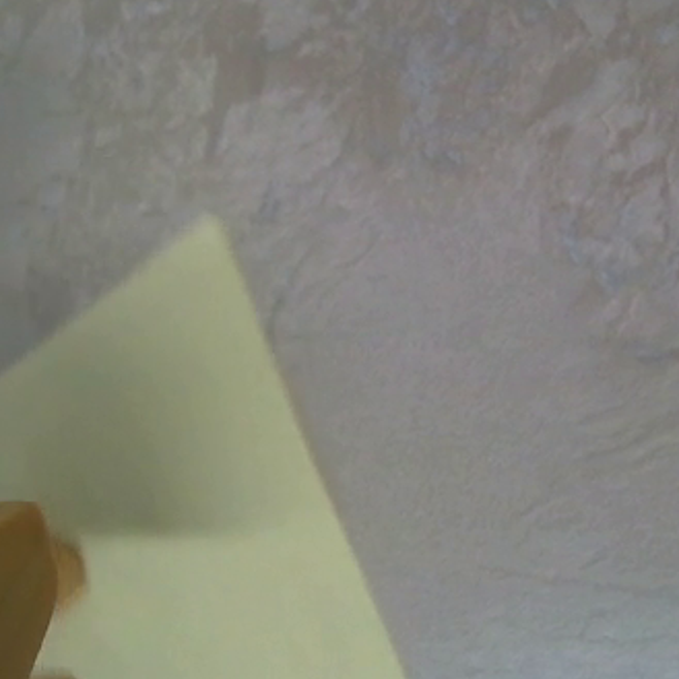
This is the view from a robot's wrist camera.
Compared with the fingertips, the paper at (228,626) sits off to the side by 2.6 inches left.
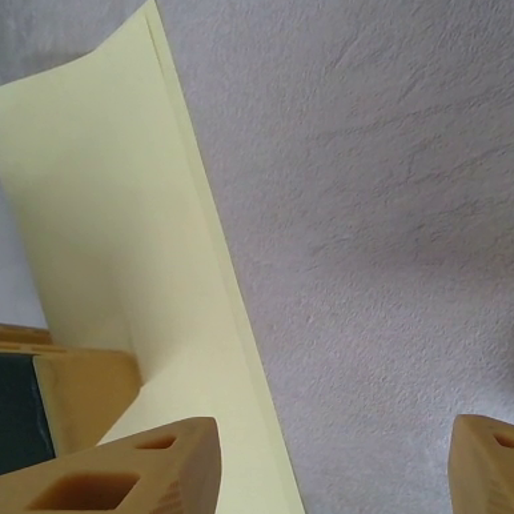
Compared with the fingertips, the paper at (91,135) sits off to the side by 3.4 inches left.
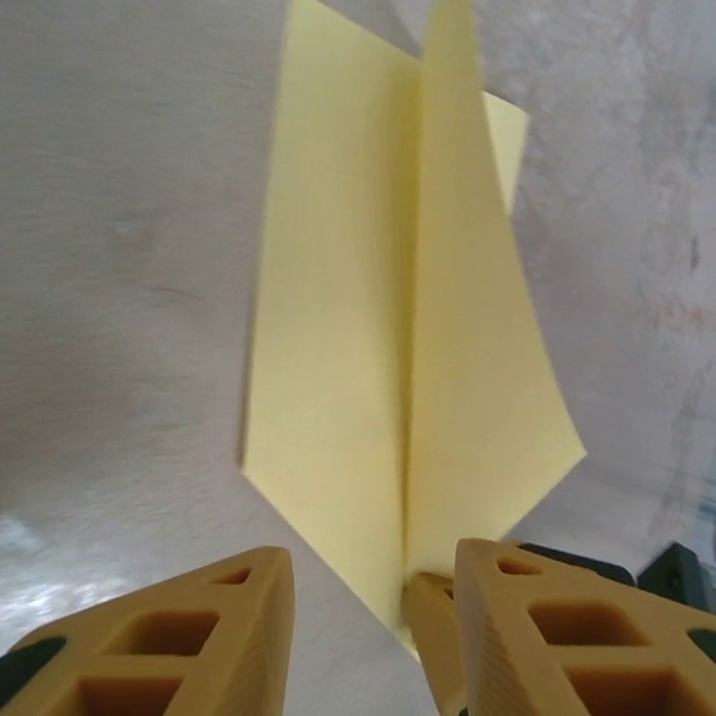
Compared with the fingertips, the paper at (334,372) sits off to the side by 0.3 inches left.
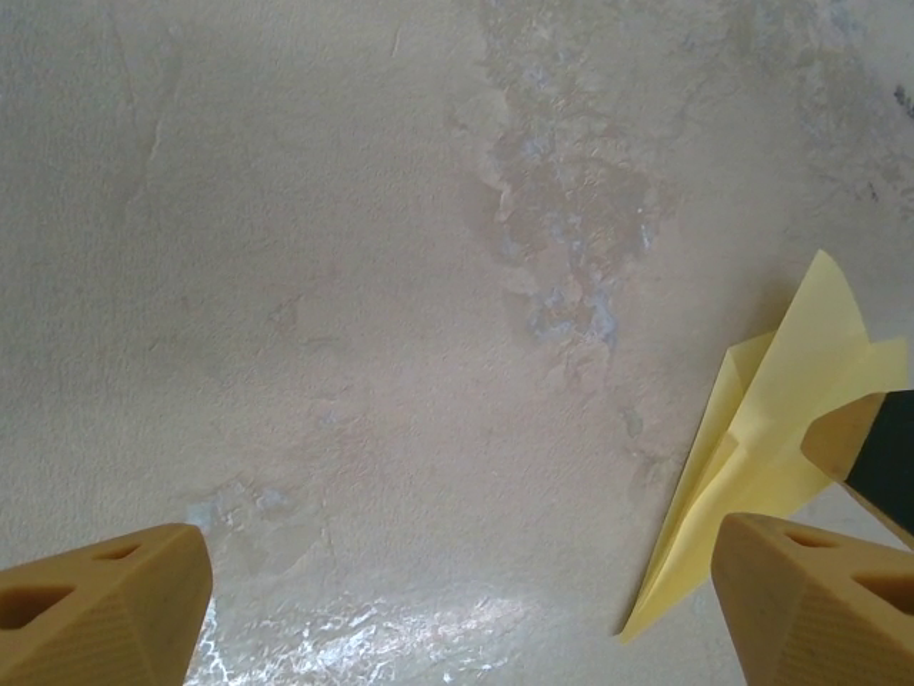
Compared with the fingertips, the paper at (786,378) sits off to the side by 6.4 inches right.
